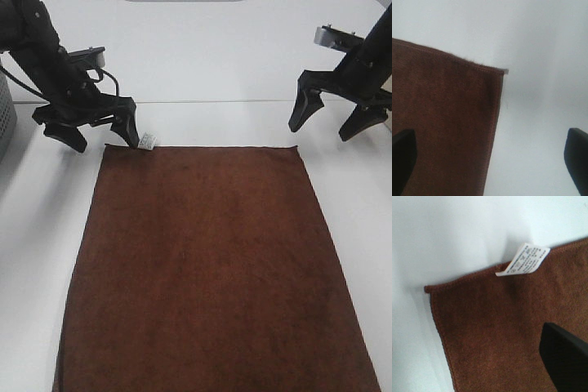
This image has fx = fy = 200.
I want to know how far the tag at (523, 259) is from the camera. Roughly 13.5 cm
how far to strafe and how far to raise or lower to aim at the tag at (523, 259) Right 3.9 cm; up 4.1 cm
